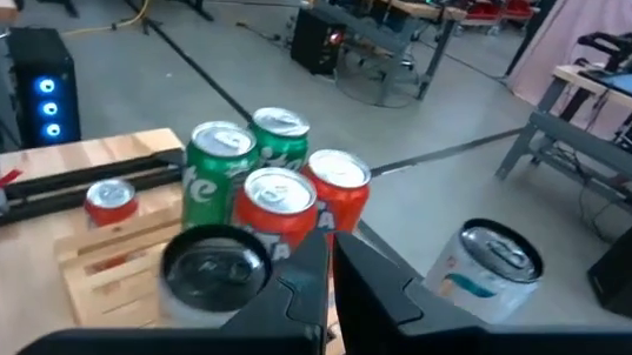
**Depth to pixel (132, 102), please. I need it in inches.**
99.3 inches

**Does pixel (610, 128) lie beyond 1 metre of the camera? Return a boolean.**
true

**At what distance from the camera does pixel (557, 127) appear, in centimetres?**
246.6 centimetres

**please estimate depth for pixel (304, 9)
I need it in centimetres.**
352.3 centimetres

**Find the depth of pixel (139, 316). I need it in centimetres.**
31.0 centimetres

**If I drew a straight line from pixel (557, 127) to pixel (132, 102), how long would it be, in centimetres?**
276.4 centimetres

